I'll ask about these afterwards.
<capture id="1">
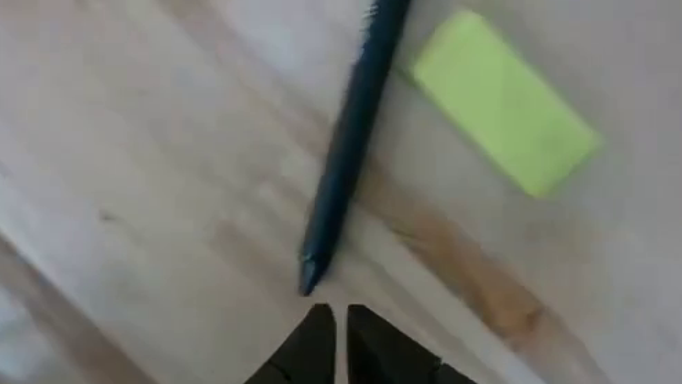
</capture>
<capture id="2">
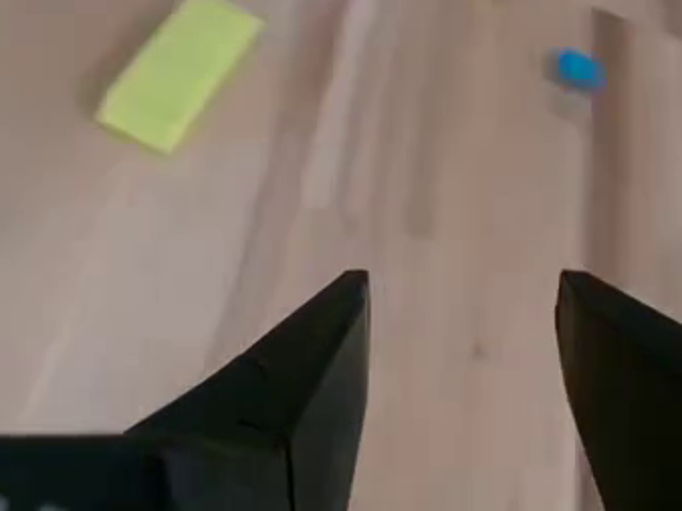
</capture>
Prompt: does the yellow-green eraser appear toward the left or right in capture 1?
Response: Right.

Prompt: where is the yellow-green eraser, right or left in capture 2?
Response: Left.

